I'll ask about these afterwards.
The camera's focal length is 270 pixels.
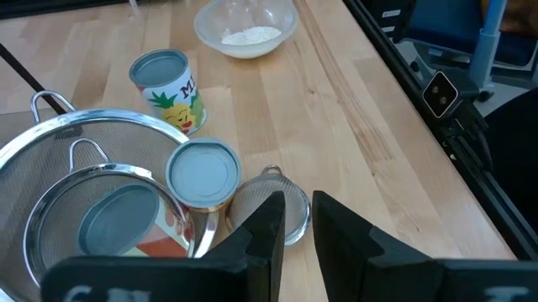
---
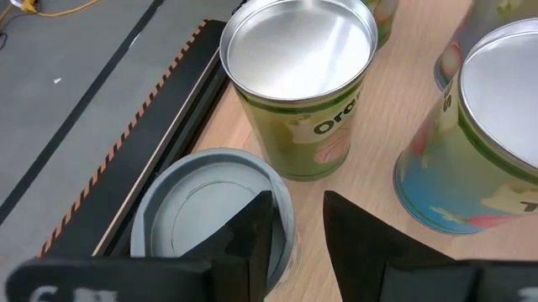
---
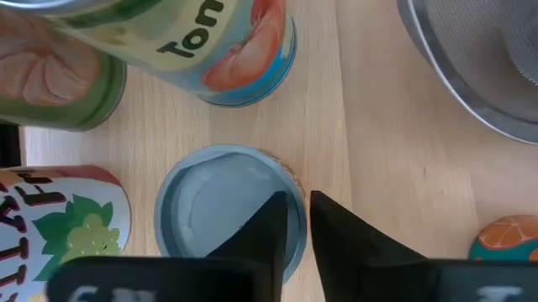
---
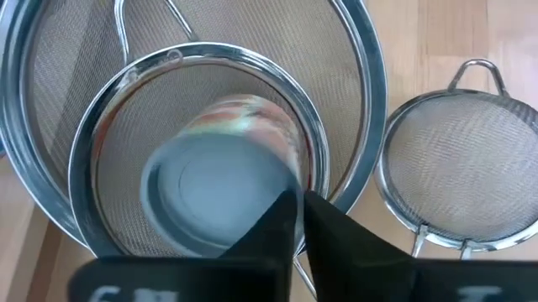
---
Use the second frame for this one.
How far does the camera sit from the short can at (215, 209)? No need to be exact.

Maybe 11 centimetres.

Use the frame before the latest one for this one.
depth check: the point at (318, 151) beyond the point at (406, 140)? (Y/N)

N.

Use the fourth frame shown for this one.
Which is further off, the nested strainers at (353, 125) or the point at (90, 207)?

That's the nested strainers at (353, 125).

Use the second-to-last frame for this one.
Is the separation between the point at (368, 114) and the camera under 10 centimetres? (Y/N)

N.

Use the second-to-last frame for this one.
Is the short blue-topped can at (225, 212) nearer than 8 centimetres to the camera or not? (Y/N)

N.

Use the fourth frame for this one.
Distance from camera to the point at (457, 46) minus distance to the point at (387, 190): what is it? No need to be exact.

Close to 4 centimetres.

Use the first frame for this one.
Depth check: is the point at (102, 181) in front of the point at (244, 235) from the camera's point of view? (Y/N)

N.

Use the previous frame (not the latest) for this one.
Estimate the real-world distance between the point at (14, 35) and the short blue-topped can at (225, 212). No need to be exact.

My estimate is 11 centimetres.

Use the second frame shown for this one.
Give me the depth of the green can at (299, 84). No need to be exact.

It's about 11 centimetres away.

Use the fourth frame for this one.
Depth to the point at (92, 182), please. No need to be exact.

Roughly 13 centimetres from the viewpoint.

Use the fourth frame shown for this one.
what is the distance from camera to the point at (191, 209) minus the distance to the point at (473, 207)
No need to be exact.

I'd say -2 centimetres.

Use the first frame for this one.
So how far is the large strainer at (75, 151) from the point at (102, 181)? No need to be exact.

About 3 centimetres.

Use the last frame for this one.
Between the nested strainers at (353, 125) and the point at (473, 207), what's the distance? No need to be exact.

I get 7 centimetres.

